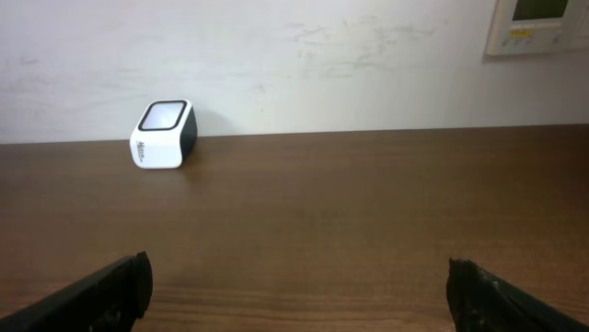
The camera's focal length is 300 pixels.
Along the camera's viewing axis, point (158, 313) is 279 mm out.
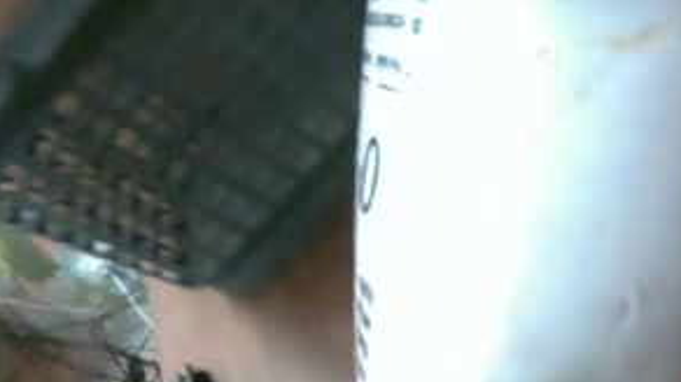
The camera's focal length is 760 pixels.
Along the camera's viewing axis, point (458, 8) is 60 mm out.
